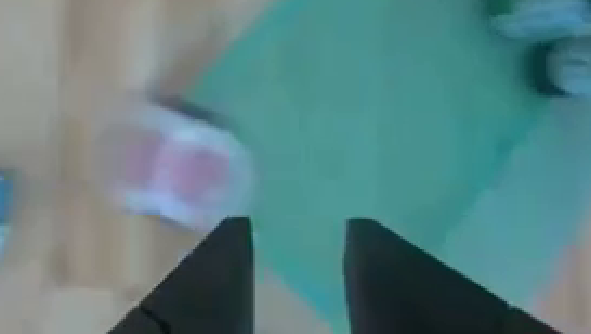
How far is point 537,20 beyond point 180,274 as seen from the camera? No need to be exact. -> 31 cm farther.
Compute the depth of point 503,267 in camera coordinates. No need to be exact. -> I'd say 43 cm.
How much distance separates the camera from point 146,35? No need to be exact. -> The depth is 33 cm.
